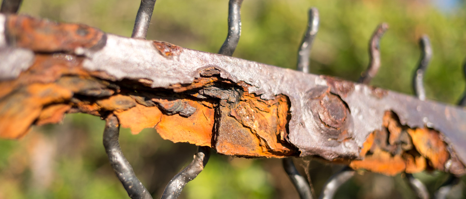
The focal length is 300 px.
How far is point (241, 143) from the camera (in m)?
0.06
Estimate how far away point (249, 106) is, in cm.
6.5
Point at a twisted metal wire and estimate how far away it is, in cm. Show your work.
Pixel: (308, 40)
Edges: (301, 70), (315, 8)
Size in pixels = sqrt((315 - 301)**2 + (70 - 8)**2) = 64 px
Real size ~ 1.8 cm
Depth = focal length * real size / size in pixels = 300 * 1.8 / 64 = 8.4 cm
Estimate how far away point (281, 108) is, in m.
0.07
